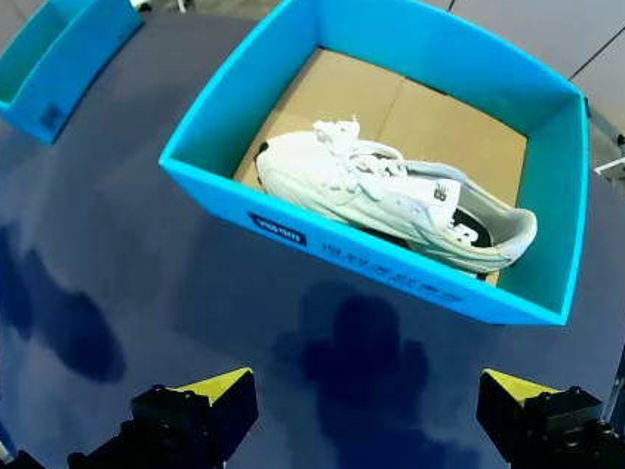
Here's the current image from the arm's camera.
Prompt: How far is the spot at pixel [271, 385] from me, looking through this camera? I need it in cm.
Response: Roughly 32.1 cm

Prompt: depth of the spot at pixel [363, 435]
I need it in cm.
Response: Roughly 30.3 cm

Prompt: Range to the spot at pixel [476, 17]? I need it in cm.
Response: Roughly 118.3 cm

